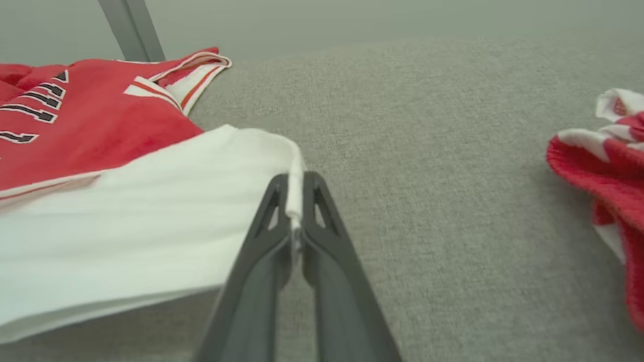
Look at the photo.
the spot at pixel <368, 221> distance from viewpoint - 16.6 centimetres
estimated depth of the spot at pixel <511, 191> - 17.8 centimetres
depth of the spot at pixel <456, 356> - 12.8 centimetres
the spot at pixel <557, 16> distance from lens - 61.0 centimetres
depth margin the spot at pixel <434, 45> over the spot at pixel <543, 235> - 14.5 centimetres
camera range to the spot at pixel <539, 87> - 24.4 centimetres
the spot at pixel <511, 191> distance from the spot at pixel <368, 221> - 7.1 centimetres
